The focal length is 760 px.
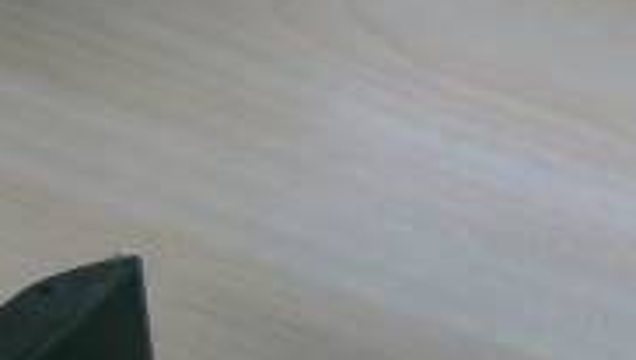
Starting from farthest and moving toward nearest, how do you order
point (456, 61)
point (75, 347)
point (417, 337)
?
point (456, 61), point (417, 337), point (75, 347)

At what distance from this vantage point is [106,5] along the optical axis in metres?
0.170

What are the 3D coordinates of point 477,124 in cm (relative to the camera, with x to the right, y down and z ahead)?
(3.0, -1.1, 14.2)

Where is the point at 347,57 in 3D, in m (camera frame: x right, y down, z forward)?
(0.007, -0.024, 0.154)

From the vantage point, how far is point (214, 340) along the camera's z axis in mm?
128

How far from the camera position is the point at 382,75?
151 millimetres

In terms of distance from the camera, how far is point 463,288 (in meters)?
0.126

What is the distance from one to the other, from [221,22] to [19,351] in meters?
0.107

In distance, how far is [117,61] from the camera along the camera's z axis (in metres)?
0.162

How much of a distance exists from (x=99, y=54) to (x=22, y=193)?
3.3 cm

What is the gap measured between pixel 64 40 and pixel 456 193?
0.285ft

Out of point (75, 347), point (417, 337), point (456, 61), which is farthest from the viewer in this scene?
point (456, 61)

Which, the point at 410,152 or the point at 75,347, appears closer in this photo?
the point at 75,347

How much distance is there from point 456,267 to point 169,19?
81mm

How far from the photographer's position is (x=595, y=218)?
12.8cm

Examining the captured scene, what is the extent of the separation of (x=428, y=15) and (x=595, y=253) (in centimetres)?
6.2

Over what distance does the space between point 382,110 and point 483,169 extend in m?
0.023

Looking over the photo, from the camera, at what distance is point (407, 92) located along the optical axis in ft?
0.485

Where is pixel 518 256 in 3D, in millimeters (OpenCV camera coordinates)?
(35, 13, 127)

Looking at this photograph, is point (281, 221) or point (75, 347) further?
point (281, 221)

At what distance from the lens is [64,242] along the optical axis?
14.2 centimetres

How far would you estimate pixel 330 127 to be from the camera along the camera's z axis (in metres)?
0.146
